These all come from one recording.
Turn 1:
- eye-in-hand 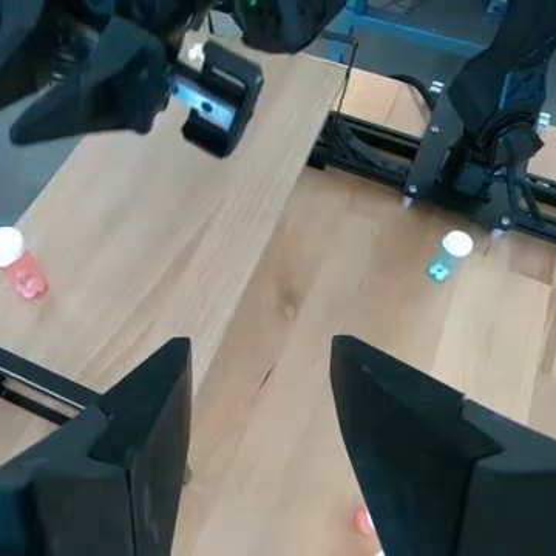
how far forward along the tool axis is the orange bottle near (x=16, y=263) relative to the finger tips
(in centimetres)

22.5

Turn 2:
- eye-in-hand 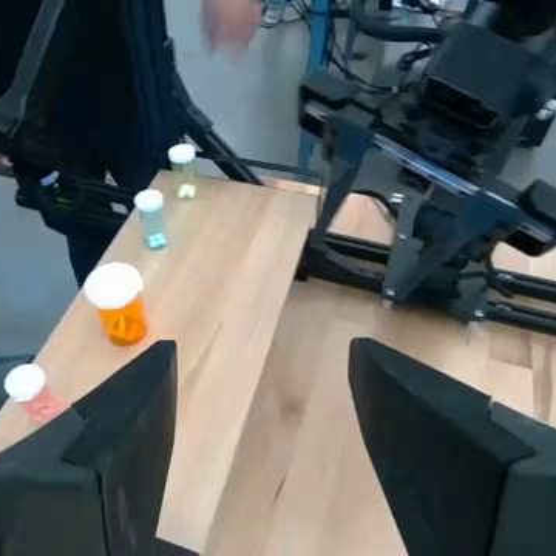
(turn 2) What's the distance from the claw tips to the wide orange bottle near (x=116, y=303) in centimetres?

31.0

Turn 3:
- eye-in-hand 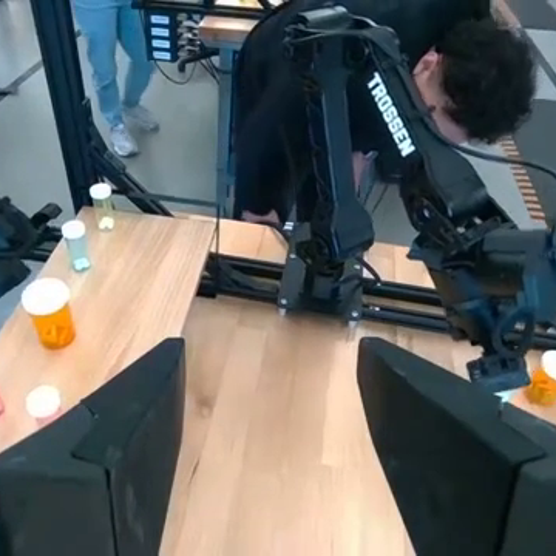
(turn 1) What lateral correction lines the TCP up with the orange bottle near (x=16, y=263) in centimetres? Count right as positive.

-15.1

